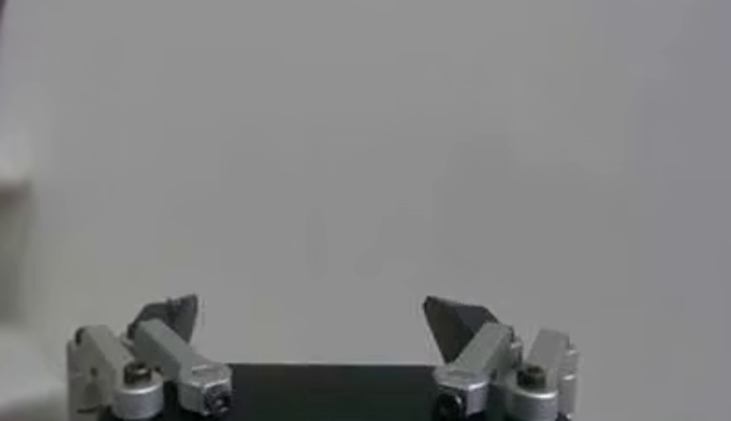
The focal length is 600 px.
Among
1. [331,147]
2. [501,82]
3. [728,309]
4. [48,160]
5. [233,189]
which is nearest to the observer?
[728,309]

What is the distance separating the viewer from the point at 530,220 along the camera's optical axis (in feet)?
1.584

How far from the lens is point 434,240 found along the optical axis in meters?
0.512

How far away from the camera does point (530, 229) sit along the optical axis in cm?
48.3

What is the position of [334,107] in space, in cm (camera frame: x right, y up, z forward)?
(-3.0, 9.7, 55.4)

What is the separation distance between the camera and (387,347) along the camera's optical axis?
0.541 metres

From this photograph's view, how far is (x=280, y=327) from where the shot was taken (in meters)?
0.596

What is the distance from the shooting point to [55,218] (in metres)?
0.769

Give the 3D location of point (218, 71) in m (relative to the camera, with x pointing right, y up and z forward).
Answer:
(-0.164, 0.154, 0.636)

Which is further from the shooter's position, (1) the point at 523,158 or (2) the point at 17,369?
(2) the point at 17,369

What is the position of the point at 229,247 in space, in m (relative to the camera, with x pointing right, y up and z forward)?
(-0.148, -0.040, 0.632)

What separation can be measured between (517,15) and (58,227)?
25.07 inches

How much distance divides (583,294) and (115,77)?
0.581 m

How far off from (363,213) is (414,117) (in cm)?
9.7

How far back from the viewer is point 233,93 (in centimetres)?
62.6

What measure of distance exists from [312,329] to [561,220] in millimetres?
247

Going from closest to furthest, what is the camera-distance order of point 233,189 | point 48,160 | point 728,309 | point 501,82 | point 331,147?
point 728,309 < point 501,82 < point 331,147 < point 233,189 < point 48,160

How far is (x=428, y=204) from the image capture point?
1.685ft

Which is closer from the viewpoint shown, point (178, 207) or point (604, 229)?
point (604, 229)

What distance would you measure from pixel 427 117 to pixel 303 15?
16.8 centimetres

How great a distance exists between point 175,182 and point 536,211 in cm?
40.5

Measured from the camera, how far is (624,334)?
46.1 centimetres

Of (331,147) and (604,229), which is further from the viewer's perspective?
(331,147)
